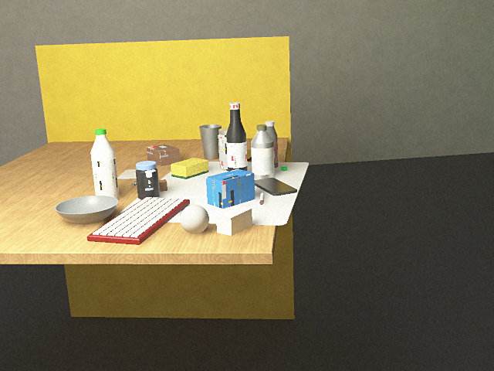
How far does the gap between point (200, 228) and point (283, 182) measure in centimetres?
44.7

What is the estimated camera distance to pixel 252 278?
8.466 ft

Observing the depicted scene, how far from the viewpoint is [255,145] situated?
5.745 ft

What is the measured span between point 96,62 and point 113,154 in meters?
0.93

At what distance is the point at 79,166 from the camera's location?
6.686ft

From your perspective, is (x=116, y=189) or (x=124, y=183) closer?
(x=116, y=189)

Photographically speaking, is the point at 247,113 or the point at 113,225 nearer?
the point at 113,225

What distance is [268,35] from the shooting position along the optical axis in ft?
16.36

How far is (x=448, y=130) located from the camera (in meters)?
5.42

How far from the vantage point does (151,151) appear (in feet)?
6.68

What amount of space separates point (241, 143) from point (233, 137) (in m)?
0.03

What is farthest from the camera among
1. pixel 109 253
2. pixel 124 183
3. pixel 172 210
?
pixel 124 183

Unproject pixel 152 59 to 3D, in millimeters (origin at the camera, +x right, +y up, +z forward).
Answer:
(-381, 508, 2358)

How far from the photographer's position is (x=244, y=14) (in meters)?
4.92

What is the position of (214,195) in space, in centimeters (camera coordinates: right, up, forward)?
(-8.3, -2.7, 152.5)

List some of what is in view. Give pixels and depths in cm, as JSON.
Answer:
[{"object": "phone", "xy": [275, 186], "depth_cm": 166.4}, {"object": "bottle", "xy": [262, 154], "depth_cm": 175.0}]

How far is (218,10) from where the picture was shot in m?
4.88

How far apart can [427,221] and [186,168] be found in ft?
7.89
